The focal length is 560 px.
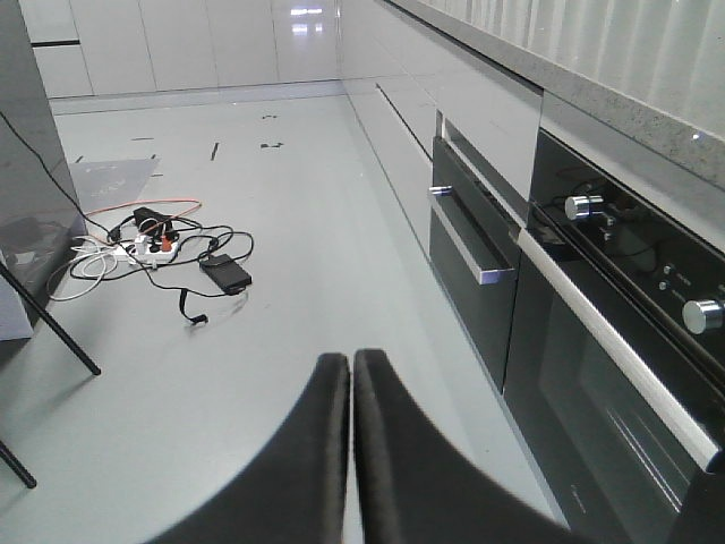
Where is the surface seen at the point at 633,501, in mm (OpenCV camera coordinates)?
(374, 332, 741)

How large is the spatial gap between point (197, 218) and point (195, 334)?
770 mm

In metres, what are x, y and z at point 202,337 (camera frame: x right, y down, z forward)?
(-0.420, 0.256, 1.613)

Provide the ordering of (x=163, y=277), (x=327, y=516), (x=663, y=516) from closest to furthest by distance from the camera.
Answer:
(x=327, y=516), (x=663, y=516), (x=163, y=277)

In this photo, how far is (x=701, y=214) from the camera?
0.544 meters

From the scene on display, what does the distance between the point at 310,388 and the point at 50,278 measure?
2.028 meters

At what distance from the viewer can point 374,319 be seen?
5.436ft

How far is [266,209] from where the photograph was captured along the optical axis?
7.629 feet

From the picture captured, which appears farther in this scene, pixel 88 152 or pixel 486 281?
pixel 88 152

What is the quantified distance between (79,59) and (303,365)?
2813mm

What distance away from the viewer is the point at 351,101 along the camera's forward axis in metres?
3.375

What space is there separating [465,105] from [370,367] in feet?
3.843

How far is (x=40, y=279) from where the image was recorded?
5.921 feet

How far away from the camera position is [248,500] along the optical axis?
0.220ft

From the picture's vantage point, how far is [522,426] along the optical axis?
43.85 inches

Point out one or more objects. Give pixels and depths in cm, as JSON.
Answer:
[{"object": "grey floor", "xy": [283, 228], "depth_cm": 216.7}]

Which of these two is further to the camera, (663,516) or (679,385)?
(663,516)

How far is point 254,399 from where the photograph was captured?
4.576 feet
